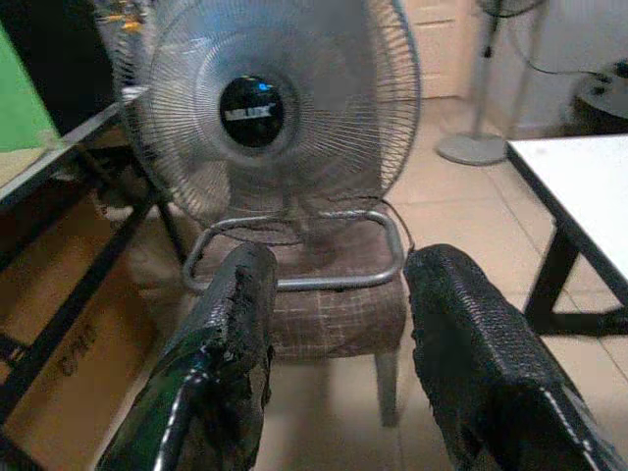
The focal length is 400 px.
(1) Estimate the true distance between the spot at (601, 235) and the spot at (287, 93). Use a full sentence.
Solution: The Euclidean distance from the spot at (601, 235) to the spot at (287, 93) measures 35.9 centimetres.
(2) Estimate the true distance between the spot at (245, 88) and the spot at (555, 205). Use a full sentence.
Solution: The Euclidean distance from the spot at (245, 88) to the spot at (555, 205) measures 36.1 centimetres.
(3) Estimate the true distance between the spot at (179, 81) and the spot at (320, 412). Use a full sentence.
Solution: The Euclidean distance from the spot at (179, 81) to the spot at (320, 412) measures 70.9 centimetres.
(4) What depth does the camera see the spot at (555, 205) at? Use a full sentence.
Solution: Along the camera's viewing axis, the spot at (555, 205) is 36.0 centimetres out.
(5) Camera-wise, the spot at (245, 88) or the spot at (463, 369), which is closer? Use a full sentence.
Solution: In this photo, of the spot at (245, 88) and the spot at (463, 369), the one closer to the camera is the spot at (463, 369).
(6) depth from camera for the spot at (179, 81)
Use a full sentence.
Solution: Along the camera's viewing axis, the spot at (179, 81) is 49.8 centimetres out.
